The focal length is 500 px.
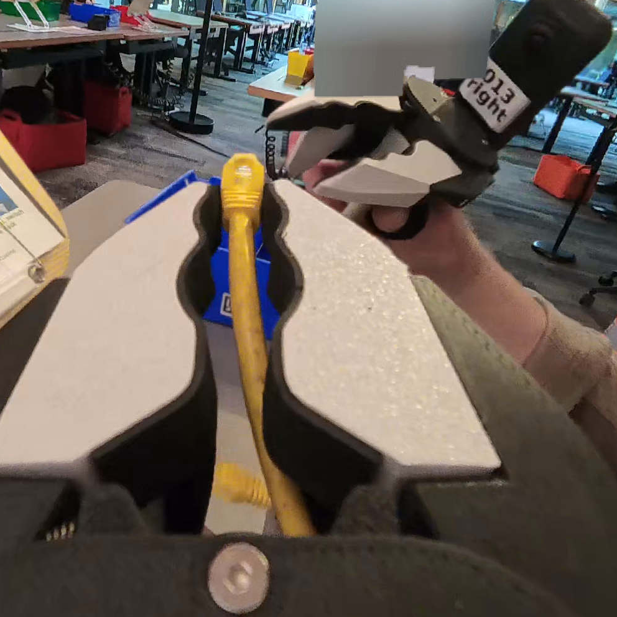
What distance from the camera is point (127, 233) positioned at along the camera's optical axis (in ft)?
0.327

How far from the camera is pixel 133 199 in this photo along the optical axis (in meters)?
0.806

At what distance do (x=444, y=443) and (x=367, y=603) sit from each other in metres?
0.024

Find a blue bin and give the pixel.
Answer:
(162, 201)

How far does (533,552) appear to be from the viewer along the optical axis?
63mm

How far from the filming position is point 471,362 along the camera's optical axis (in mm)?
83

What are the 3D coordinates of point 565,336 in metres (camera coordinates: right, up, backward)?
(0.190, -0.013, -0.419)

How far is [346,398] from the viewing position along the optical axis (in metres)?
0.075

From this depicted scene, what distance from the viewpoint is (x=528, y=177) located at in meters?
4.907

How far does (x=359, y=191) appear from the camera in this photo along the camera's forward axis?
0.223 metres

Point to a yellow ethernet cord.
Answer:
(249, 311)

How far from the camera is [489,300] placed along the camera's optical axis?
0.379 m

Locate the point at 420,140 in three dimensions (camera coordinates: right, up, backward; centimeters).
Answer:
(5.8, 9.3, -26.5)
